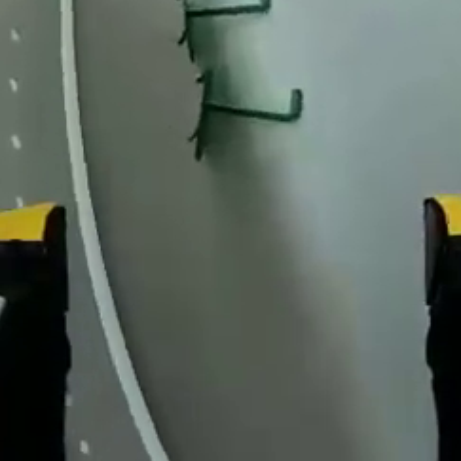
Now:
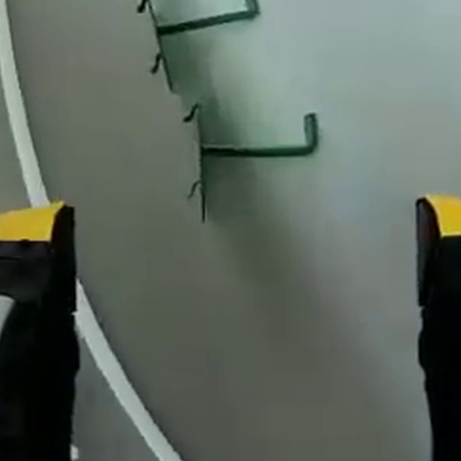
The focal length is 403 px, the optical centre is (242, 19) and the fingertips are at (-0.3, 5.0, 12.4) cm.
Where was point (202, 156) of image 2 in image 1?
[204, 110]
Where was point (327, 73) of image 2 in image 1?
[324, 62]
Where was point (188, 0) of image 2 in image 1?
out of view
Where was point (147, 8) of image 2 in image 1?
out of view
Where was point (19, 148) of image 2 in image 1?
[69, 129]
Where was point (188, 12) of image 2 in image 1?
[215, 2]
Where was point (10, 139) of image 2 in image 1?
[63, 121]
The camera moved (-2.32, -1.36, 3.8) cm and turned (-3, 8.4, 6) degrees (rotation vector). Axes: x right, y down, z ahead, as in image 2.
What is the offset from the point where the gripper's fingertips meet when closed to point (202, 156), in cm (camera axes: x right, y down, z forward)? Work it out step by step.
Match in image 1: (204, 110)
Lens distortion: small
Corrected for the turn = (204, 110) rotated by (3, -8.4, -6) degrees = (153, 97)
Shift in y = 97 - 156 = -59 px
Pixels from centre = 97 - 19 = 78 px
Depth = (focal length · move down - pixels from centre · move ahead) / shift = (403 · (-1.36) - 78 · 3.8) / (-59) = (-548.08 - 296.4) / (-59) = -844.48 / (-59) = 14.3 cm
Right of the camera ≈ -1.5 cm
Down from the camera ≈ 5.1 cm
Offset = (right, down, depth) - fingertips = (-1.5, 5.1, 14.3) - (-0.3, 5.0, 12.4) = (-1.2, 0.1, 1.9) cm
Between the fingers? no
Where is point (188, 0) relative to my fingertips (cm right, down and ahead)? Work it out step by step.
Match in image 1: out of view, so can't triangulate
Estimated depth ≈ 16.7 cm
Right of the camera = (x - centre x) · depth / focal length = (188 - 242) · 16.7 / 403 = -2.2 cm
Down from the camera = (y - centre y) · depth / focal length = (0 - 19) · 16.7 / 403 = -0.8 cm
Offset = (right, down, depth) - fingertips = (-2.2, -0.8, 16.7) - (-0.3, 5.0, 12.4) = (-1.9, -5.8, 4.3) cm
Between the fingers? no
